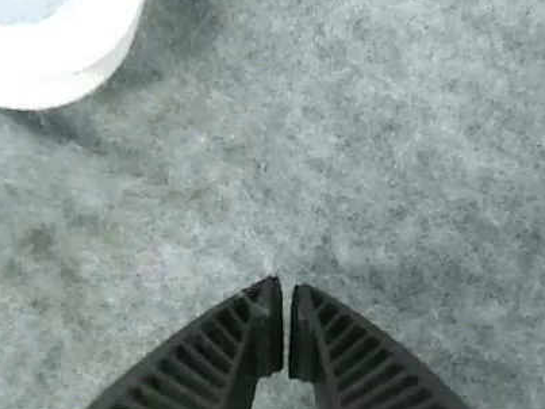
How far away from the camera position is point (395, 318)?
0.448 feet

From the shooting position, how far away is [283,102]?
14.3 centimetres

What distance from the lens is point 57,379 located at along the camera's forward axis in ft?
0.462

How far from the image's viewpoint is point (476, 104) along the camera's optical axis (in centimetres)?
14.0

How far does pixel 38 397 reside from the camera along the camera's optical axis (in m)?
0.141

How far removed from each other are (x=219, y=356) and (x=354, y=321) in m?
0.025

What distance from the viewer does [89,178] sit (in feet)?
0.476

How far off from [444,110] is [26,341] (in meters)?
0.108

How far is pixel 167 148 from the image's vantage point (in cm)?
14.4

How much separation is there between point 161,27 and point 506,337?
107 millimetres

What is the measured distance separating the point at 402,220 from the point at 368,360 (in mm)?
44

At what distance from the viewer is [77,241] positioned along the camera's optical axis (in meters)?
0.144

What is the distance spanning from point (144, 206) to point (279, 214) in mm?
31

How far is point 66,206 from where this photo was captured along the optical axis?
14.5 centimetres

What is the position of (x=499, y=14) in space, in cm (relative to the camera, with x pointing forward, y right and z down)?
(14.1, 5.4, -4.5)

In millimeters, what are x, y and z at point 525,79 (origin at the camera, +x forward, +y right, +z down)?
(139, 60, -30)

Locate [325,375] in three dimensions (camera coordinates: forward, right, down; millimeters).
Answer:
(101, 9, 28)

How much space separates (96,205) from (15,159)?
0.068 feet
